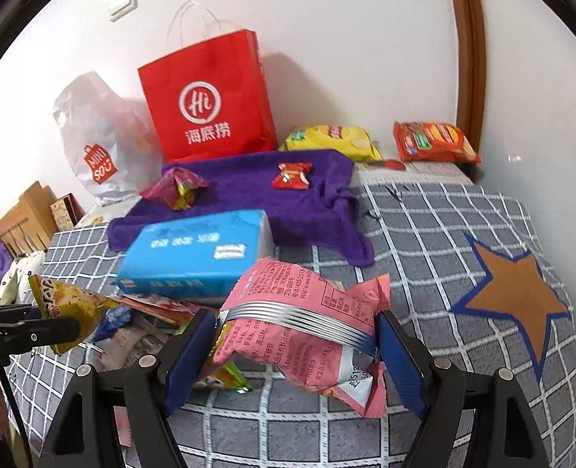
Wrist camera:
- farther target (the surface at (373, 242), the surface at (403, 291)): The surface at (373, 242)
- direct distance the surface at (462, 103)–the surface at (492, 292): 19 in
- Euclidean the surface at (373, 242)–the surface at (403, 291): 3 in
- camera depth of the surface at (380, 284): 5 in
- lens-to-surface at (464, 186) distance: 13 in
